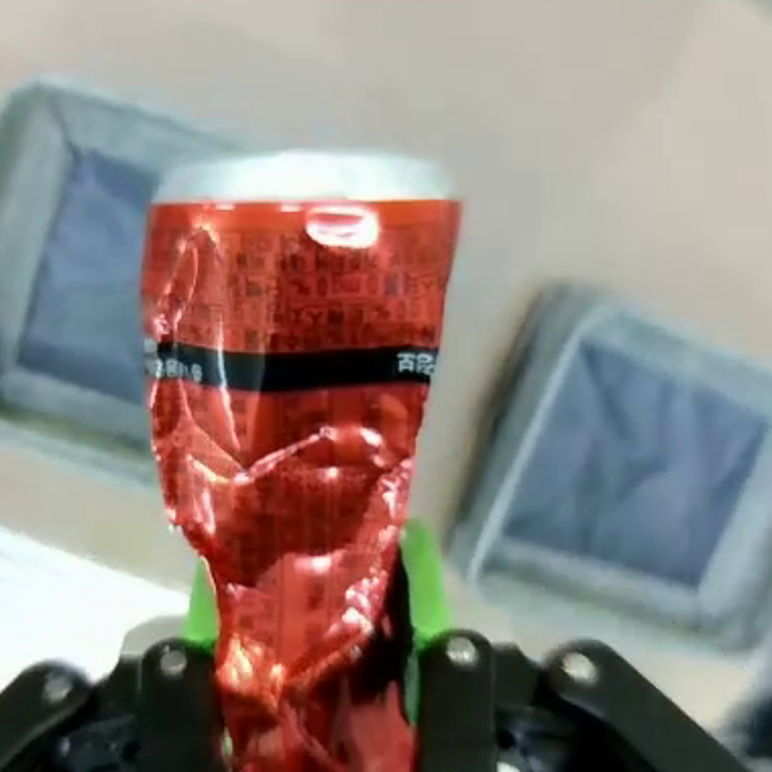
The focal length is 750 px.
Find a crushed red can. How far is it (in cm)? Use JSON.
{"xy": [296, 265], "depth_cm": 9.7}
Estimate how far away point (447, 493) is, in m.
0.528
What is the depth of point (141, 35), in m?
0.460
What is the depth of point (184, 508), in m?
0.109
